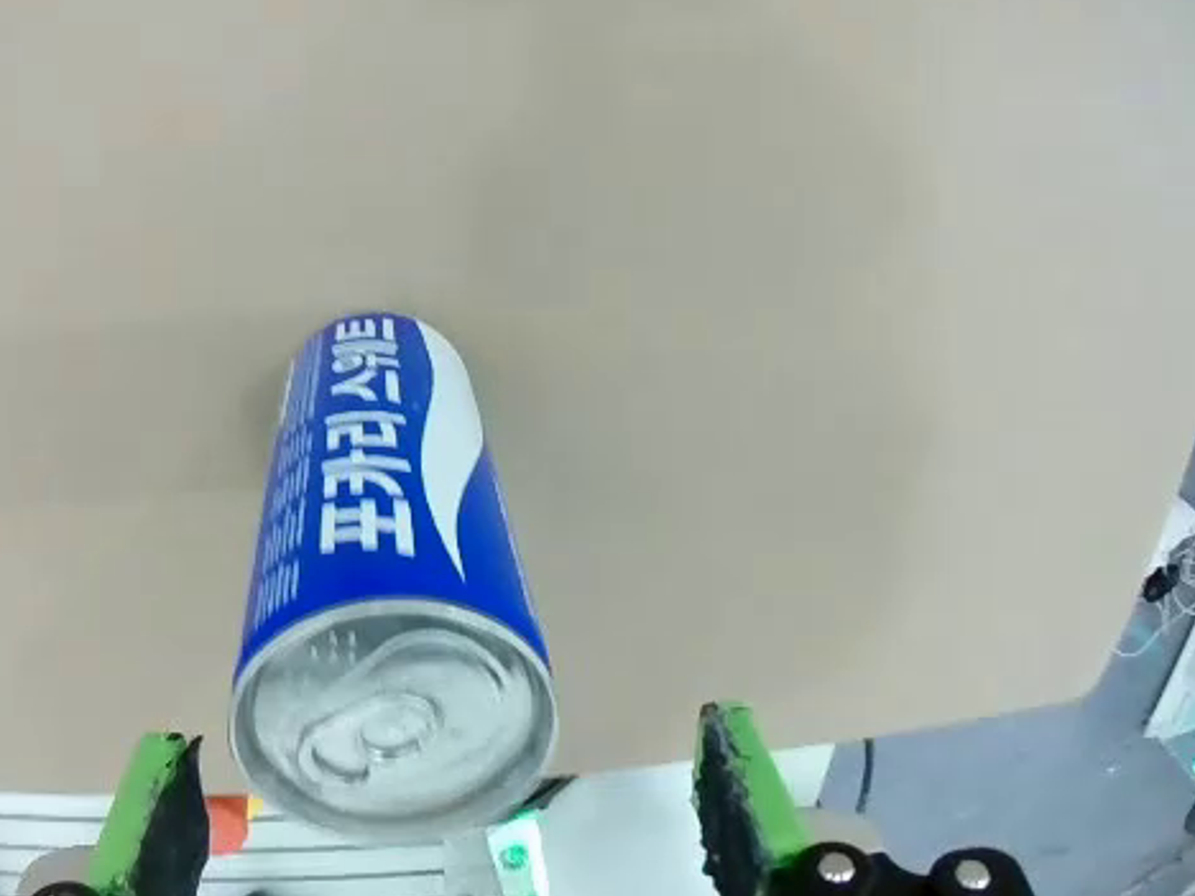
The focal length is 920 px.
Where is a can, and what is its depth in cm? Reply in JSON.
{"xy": [391, 708], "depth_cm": 13.8}
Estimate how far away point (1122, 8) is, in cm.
21.2
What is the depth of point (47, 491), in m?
0.257
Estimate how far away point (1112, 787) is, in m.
1.975
